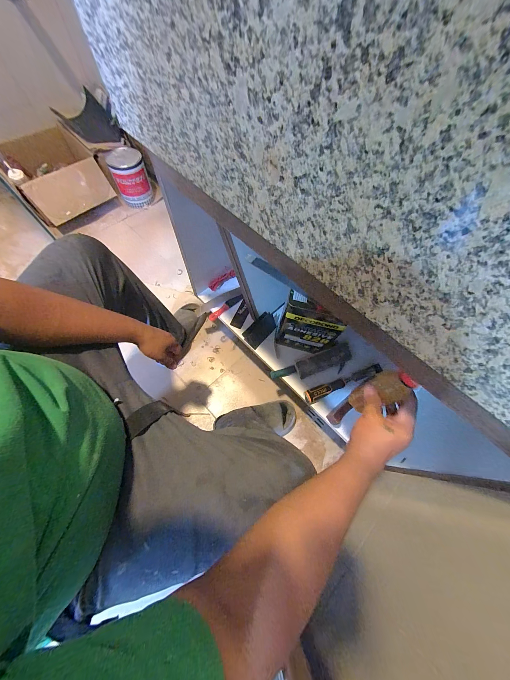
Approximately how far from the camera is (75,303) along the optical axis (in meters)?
0.409

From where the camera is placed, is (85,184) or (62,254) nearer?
(62,254)

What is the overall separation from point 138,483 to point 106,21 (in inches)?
22.30

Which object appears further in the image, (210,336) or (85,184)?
(85,184)

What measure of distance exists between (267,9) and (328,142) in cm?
8.5

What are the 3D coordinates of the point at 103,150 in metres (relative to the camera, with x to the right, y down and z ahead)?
(-0.749, -0.938, 1.150)

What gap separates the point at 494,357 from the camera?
191 millimetres

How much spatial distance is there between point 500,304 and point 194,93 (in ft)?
1.101

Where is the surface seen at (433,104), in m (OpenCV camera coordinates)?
(0.098, -0.129, 0.127)

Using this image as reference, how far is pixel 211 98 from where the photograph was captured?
0.742 ft

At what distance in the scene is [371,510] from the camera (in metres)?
0.525

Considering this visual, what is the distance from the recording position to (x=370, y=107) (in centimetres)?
14.6

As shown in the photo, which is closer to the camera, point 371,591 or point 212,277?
point 371,591

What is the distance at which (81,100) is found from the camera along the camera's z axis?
3.895 ft

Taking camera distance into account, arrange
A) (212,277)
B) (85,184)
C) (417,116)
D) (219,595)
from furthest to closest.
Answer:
(85,184), (212,277), (219,595), (417,116)

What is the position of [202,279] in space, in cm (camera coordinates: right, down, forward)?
(-18.3, -21.0, 80.8)

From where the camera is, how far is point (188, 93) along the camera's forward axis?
0.244m

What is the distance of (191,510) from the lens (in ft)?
1.021

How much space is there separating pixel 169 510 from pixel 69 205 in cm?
143.8

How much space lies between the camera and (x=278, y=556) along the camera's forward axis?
0.232 metres

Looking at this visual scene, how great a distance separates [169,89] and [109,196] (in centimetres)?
124.9

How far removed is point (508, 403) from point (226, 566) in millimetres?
312

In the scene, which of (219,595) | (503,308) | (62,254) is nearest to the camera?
(503,308)
